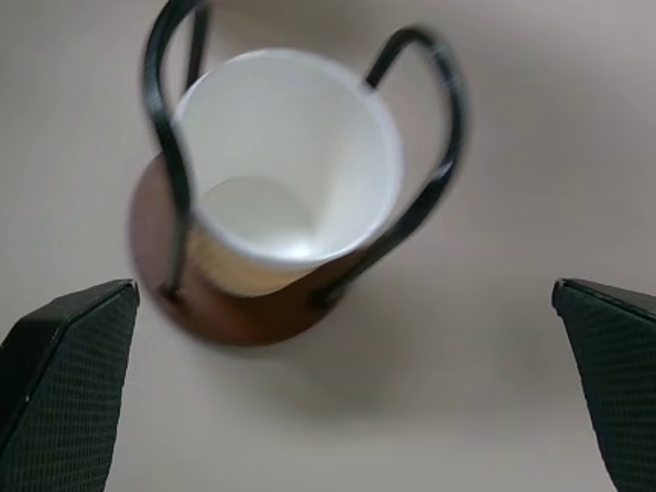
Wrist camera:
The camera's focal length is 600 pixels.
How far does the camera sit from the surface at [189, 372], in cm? It's 25.1 cm away.
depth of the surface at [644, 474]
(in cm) It's 8.3 cm away.
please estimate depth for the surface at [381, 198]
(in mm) About 201 mm.
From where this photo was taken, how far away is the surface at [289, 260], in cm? Maybe 18.1 cm.
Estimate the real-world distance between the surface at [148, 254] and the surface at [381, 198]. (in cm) That's roughly 11.4 cm.
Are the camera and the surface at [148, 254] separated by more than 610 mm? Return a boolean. False
